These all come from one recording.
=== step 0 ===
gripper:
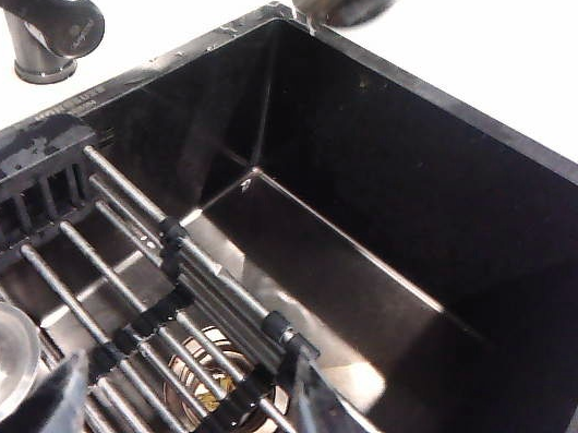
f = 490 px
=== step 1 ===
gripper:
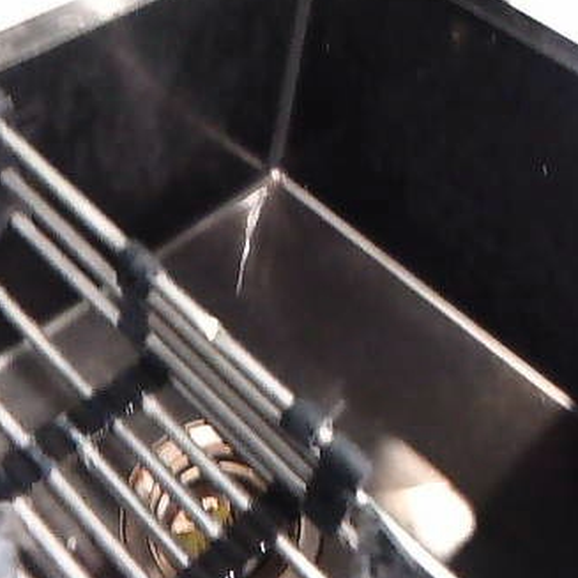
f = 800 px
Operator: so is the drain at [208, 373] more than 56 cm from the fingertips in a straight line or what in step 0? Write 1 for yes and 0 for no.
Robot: 0
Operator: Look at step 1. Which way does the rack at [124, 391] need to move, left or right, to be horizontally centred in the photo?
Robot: Right.
